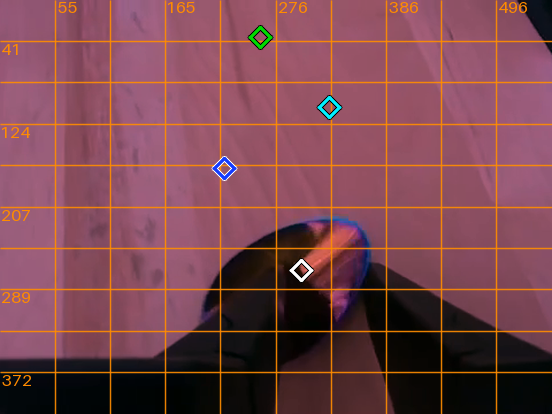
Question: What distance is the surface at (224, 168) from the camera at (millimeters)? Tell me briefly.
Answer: In this image, the depth of the surface at (224, 168) is roughly 134 mm.

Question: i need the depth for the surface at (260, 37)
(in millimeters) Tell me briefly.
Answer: Relative to the camera, the surface at (260, 37) sits at a depth of 154 mm.

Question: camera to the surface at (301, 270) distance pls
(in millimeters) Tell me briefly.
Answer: In this image, the depth of the surface at (301, 270) is roughly 98 mm.

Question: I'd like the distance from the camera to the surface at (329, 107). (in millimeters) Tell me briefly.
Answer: The surface at (329, 107) lies at roughly 138 mm from the camera.

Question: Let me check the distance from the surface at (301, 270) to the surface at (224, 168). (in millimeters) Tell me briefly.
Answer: The distance separating the surface at (301, 270) and the surface at (224, 168) is roughly 53 mm.

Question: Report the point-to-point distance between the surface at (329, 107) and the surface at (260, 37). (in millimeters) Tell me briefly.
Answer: The distance of the surface at (329, 107) from the surface at (260, 37) is about 45 mm.

